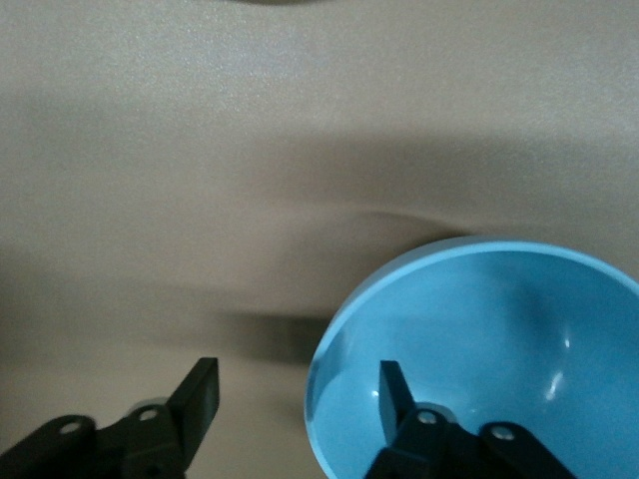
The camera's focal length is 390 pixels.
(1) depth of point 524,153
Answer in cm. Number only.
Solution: 16.3
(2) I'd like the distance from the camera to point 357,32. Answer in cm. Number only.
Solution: 15.3
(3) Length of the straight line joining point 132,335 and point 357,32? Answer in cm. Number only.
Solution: 18.2
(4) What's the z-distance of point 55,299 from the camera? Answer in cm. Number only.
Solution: 19.8
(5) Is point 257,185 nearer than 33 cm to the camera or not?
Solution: Yes
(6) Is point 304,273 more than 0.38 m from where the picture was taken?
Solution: No
